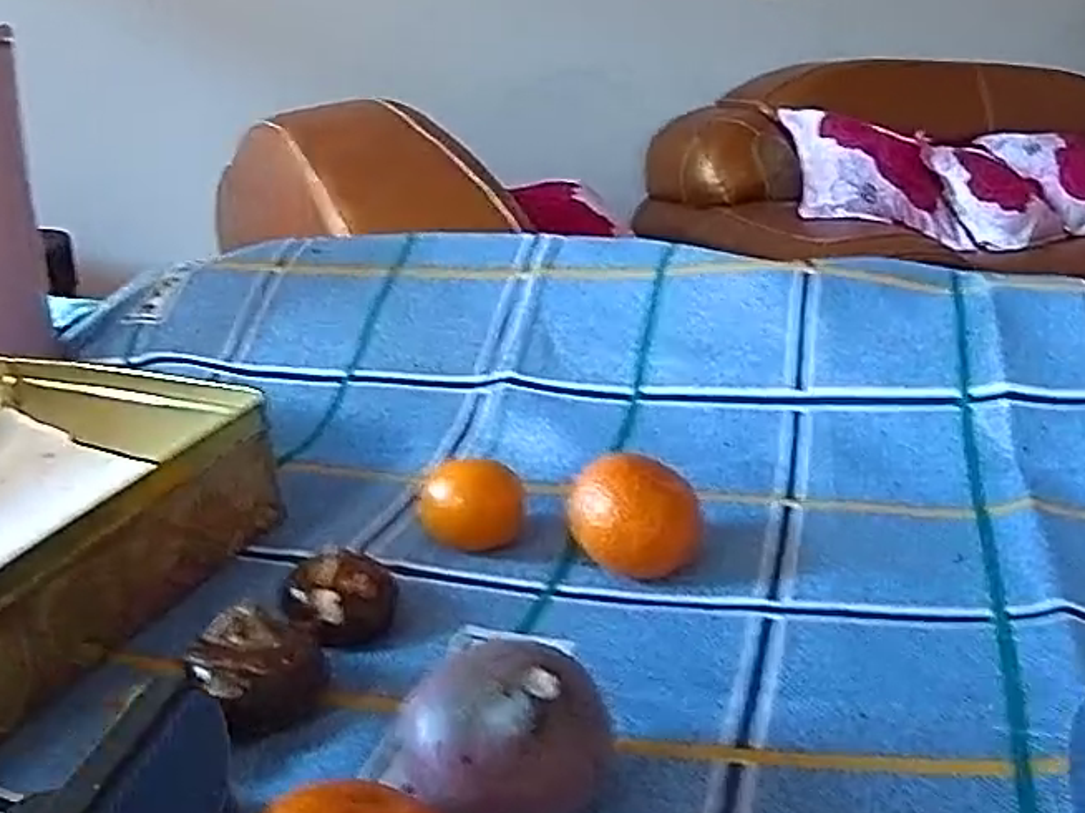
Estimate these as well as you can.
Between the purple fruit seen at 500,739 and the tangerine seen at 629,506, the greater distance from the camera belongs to the tangerine.
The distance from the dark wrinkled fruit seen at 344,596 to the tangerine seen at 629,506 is 0.100 meters.
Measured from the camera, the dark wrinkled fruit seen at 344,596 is 0.313 meters away.
